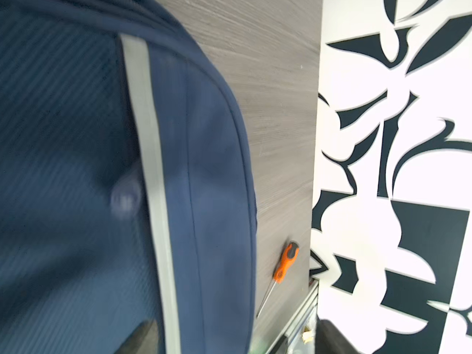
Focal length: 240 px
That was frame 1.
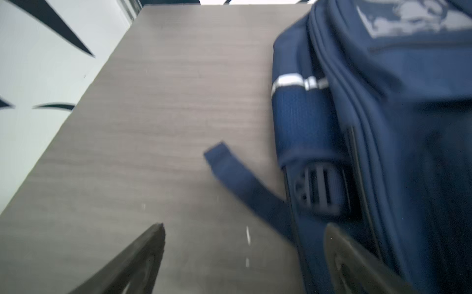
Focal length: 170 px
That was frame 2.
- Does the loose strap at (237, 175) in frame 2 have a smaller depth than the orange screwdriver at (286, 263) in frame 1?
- yes
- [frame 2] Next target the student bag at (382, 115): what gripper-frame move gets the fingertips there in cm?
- right: 10.4 centimeters; up: 5.1 centimeters; forward: 5.1 centimeters
